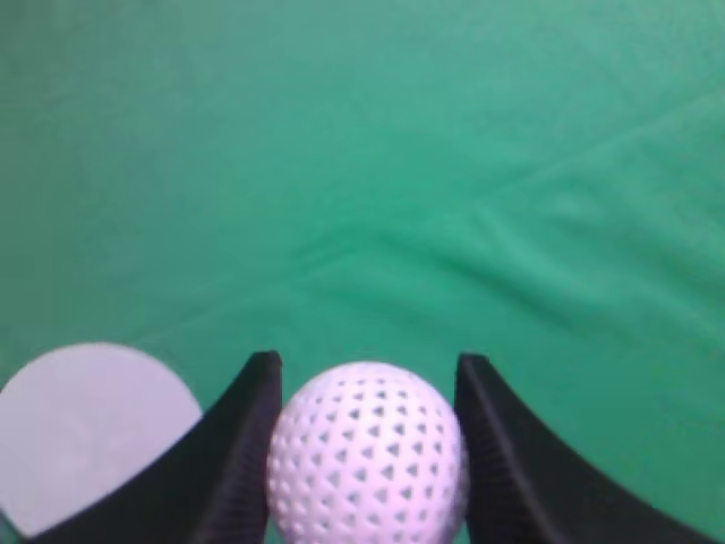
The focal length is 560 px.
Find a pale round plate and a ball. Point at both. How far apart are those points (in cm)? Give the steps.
Pale round plate: at (78, 436), depth ≈ 29.7 cm
Ball: at (365, 459), depth ≈ 9.1 cm
Gap across the image ≈ 16.3 cm
Depth gap = 29.7 - 9.1 = 20.6 cm
Total distance = √(gap across the image² + depth gap²) = √(16.3² + 20.6²) = 26.3 cm
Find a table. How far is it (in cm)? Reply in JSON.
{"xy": [398, 171], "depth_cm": 27.0}
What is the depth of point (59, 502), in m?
0.299
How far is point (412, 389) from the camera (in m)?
0.100
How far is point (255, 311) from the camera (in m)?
0.285
